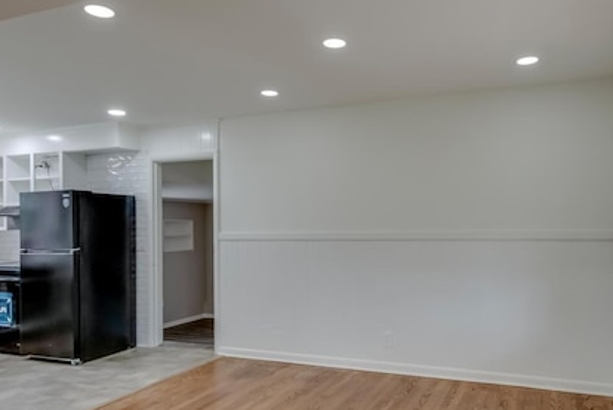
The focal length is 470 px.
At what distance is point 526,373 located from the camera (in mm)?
3487

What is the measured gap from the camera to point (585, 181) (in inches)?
131

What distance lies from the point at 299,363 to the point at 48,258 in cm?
268

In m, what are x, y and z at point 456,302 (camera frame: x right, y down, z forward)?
(1.25, 0.81, 3.75)

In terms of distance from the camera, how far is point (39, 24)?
267 centimetres

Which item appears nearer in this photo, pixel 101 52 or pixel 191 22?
pixel 191 22

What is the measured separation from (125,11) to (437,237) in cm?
270

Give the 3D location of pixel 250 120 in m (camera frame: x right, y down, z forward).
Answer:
(-0.52, -0.83, 4.76)

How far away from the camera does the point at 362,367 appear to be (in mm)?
4119

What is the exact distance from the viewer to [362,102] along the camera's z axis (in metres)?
4.18

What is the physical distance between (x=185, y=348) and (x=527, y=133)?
4014 mm

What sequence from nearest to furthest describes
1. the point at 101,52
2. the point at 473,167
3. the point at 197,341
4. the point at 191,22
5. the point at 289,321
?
the point at 191,22, the point at 101,52, the point at 473,167, the point at 289,321, the point at 197,341

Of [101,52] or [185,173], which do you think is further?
[185,173]

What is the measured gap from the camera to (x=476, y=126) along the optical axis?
12.2ft

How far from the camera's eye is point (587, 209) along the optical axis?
331 cm

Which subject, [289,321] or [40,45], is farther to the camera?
[289,321]

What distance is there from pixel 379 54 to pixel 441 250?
1732 mm

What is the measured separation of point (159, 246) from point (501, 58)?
403 centimetres

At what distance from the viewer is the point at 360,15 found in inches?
94.5

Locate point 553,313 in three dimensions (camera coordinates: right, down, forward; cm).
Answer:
(191, 84, 341)

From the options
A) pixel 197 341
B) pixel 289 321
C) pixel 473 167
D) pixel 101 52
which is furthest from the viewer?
pixel 197 341

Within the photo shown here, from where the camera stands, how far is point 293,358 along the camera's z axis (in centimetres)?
445

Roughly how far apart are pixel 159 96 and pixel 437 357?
3.19 m
